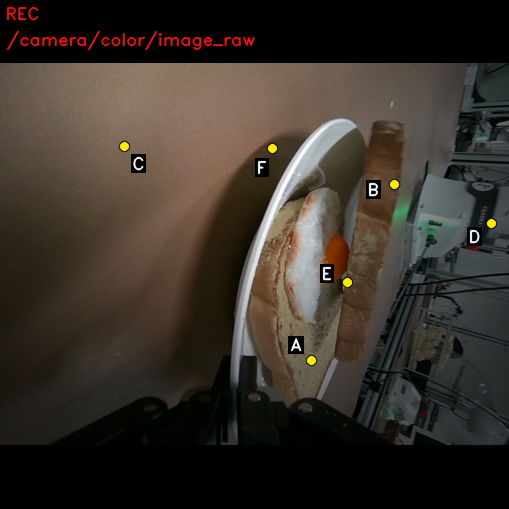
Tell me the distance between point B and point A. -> 0.124 m
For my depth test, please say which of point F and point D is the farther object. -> point D
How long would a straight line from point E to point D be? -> 0.637 m
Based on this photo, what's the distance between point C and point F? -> 0.100 m
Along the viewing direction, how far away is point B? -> 0.152 m
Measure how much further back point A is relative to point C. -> 0.099 m
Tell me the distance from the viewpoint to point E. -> 0.180 m
